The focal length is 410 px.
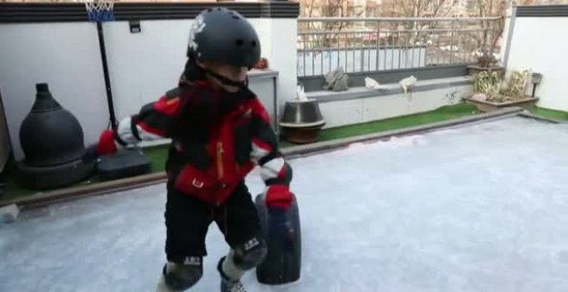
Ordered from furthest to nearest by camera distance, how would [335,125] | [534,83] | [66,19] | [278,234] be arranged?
1. [534,83]
2. [335,125]
3. [66,19]
4. [278,234]

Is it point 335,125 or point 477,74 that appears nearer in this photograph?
point 335,125

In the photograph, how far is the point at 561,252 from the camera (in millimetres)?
2279

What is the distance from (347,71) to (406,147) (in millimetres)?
1703

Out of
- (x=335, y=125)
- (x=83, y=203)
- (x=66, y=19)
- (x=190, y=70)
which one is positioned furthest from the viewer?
(x=335, y=125)

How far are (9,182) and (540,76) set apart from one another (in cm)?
649

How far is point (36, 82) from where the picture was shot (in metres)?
3.56

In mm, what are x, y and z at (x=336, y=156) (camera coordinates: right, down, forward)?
(499, 101, 3910)

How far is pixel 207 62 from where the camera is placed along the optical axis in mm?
1287

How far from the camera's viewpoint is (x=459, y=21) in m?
6.44

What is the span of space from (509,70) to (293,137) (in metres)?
4.07

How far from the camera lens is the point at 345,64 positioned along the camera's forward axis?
5.59 metres

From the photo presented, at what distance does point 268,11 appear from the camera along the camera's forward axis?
167 inches

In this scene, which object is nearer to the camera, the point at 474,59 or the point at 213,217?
the point at 213,217

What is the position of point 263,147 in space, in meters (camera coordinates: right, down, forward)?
(-0.07, 0.00, 1.40)

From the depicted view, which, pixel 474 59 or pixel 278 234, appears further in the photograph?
pixel 474 59

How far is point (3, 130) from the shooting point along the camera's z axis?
134 inches

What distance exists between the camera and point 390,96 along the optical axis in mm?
5398

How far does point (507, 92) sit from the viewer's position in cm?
596

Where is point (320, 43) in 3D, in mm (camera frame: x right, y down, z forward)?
(473, -1330, 5363)

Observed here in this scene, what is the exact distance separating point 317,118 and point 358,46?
189 cm

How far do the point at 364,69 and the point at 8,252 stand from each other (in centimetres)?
461

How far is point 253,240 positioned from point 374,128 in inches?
141
